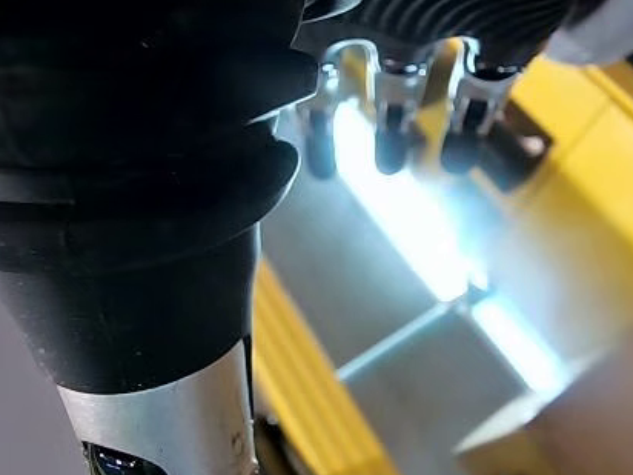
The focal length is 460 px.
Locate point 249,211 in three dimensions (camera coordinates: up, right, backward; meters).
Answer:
(0.004, -0.009, -0.066)

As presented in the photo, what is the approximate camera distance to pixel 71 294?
6.5 cm

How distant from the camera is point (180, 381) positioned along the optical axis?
7.8 centimetres

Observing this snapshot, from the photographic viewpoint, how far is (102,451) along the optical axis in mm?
83

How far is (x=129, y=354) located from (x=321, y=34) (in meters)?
0.076

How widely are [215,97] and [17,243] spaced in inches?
1.20

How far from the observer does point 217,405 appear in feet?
0.277

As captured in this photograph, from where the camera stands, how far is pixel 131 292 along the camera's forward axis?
66mm

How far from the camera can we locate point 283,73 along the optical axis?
0.208 ft

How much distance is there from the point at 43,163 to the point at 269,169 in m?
0.028

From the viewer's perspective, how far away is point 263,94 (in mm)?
62

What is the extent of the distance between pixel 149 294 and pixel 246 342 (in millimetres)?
26

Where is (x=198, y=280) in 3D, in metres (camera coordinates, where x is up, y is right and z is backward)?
(-0.006, -0.017, -0.070)

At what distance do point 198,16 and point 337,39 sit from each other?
0.061 metres

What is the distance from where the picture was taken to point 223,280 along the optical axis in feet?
0.240

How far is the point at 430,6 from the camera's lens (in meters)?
0.095

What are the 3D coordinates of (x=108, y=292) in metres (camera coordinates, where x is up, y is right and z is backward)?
(-0.008, -0.029, -0.065)

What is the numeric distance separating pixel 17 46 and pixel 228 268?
0.126 feet
